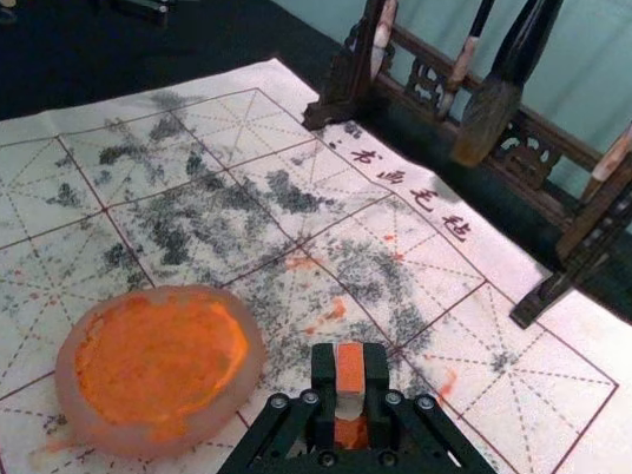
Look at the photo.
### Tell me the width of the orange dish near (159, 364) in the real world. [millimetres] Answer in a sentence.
A gripper closing on the orange dish near (159, 364) needs an opening of about 98 mm.

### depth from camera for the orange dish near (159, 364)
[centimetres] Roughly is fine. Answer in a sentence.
The orange dish near (159, 364) is at a depth of 23 cm.

